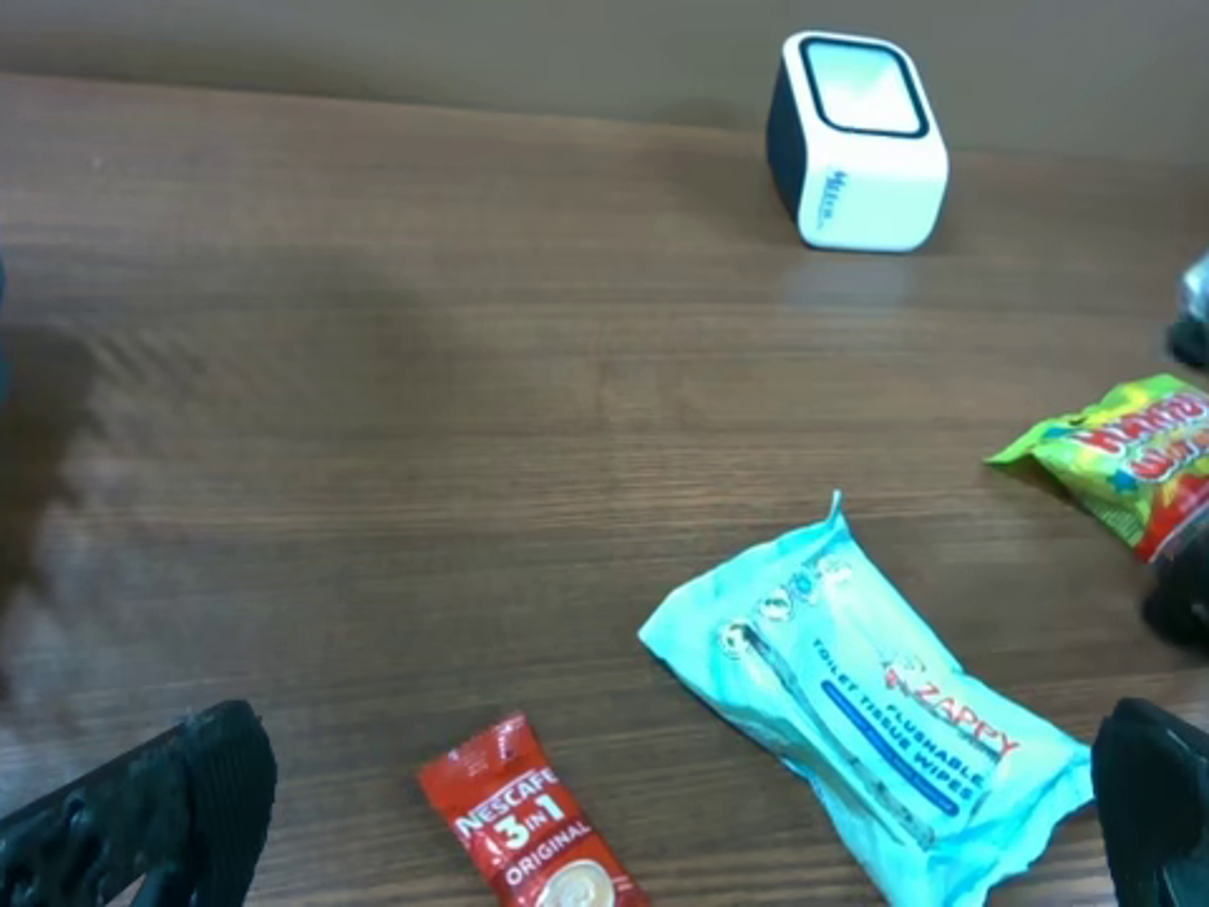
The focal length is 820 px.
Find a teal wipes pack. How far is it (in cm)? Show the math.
Location: (787, 633)
Edge pixels: (730, 562), (1028, 866)
Span in pixels = √((1028 - 730)² + (866 - 562)²) = 426 px
Actual span ≈ 12.0 cm
Distance from the camera = focal length × actual span / span in pixels = 820 × 12.0 / 426 = 23.1 cm
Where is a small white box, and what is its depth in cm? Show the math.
Location: (855, 137)
Edge pixels: (769, 133), (944, 155)
Span in pixels = √((944 - 769)² + (155 - 133)²) = 176 px
Actual span ≈ 10.7 cm
Distance from the camera = focal length × actual span / span in pixels = 820 × 10.7 / 176 = 49.9 cm
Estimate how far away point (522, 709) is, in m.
0.250
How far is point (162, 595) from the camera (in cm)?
25.8
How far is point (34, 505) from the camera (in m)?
0.275
